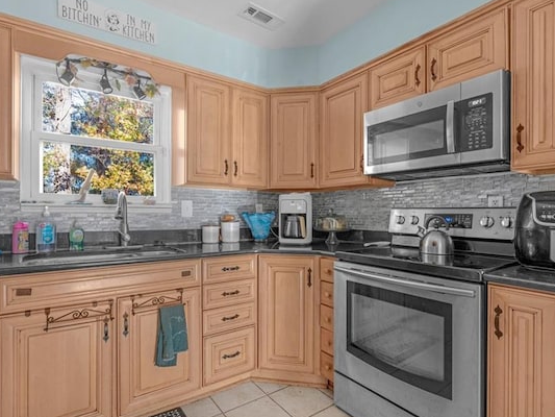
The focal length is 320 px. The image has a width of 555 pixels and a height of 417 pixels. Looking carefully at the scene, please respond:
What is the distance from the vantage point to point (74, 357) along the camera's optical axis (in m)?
1.60

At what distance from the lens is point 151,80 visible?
2.38m

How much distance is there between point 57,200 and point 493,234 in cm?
272

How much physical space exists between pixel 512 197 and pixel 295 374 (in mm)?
1761

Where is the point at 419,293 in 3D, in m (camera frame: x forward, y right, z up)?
(1.56, 0.69, -0.41)

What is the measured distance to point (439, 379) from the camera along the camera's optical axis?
4.84 feet

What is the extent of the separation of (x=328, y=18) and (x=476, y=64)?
4.11 ft

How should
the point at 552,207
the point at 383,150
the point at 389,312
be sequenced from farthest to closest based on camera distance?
1. the point at 383,150
2. the point at 389,312
3. the point at 552,207

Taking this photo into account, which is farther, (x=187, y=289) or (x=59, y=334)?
(x=187, y=289)

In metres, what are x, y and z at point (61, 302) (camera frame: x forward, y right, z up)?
(1.57, -1.08, -0.47)

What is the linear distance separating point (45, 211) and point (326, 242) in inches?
81.1

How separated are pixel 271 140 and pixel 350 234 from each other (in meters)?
1.07

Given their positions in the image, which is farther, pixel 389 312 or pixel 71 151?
pixel 71 151

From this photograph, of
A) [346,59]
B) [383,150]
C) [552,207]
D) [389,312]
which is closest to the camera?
[552,207]

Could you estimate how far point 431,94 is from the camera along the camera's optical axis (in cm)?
187

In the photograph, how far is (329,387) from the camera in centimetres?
217

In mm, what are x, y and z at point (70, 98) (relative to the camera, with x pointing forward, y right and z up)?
(2214, -1455, 770)

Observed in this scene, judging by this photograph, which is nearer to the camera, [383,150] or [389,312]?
[389,312]

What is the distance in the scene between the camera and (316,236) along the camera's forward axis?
10.2 feet

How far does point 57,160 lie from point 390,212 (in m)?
2.38

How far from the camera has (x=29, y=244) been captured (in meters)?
1.98

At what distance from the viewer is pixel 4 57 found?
1.77 meters

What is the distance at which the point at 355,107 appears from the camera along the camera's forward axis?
2418 mm
